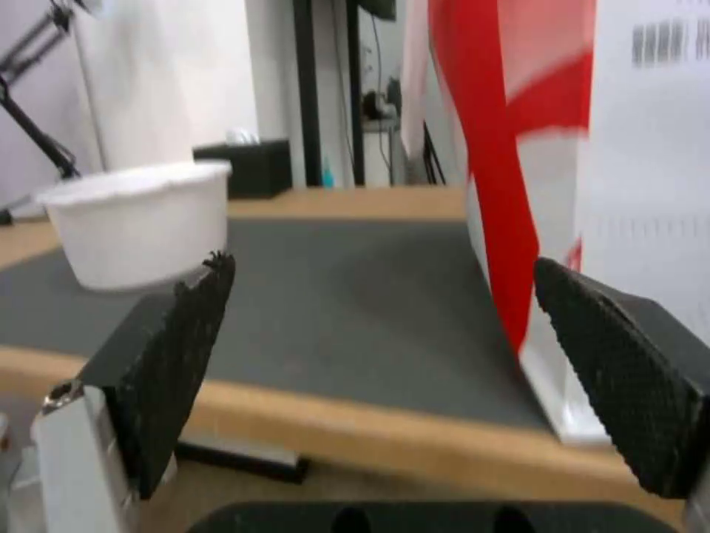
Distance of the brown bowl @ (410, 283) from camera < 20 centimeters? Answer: I don't see a brown bowl.
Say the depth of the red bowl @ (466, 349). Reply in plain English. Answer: I don't see a red bowl.
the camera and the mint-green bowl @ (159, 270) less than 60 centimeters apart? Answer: There isn't a mint-green bowl in this view.
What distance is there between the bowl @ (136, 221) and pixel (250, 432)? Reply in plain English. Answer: Straight-line distance, the bowl @ (136, 221) to pixel (250, 432): 25.9 centimeters.
